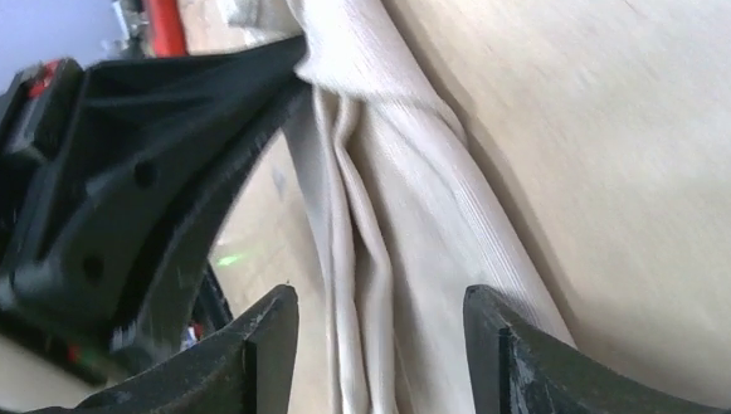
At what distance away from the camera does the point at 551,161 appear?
139 millimetres

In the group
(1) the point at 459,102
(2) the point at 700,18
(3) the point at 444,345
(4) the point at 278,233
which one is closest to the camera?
(2) the point at 700,18

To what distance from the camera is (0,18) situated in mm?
547

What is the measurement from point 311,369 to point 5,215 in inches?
7.66

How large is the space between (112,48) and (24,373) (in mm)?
551

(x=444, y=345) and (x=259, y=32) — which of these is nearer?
(x=444, y=345)

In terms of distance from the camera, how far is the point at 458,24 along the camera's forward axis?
15.8 centimetres

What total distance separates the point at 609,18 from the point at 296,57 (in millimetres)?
109

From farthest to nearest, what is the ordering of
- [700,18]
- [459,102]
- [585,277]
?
[459,102], [585,277], [700,18]

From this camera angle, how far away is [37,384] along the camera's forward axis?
14.3cm

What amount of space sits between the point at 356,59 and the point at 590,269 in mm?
90

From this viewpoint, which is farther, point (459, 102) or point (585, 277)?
point (459, 102)

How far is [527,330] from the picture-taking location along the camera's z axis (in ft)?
0.343

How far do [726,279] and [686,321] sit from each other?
0.014 meters

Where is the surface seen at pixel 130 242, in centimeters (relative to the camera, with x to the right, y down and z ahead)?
(-6.6, 1.0, 15.6)

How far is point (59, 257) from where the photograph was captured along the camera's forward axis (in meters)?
0.137

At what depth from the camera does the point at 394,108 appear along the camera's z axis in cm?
16.3

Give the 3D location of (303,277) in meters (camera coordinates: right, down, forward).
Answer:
(-0.033, 0.038, 0.295)

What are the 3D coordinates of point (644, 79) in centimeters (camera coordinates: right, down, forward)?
(5.9, -2.7, 11.4)

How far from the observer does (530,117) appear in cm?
14.2

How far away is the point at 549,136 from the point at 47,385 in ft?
0.481

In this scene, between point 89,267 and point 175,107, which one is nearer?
point 89,267

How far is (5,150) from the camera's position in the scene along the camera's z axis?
0.165 meters
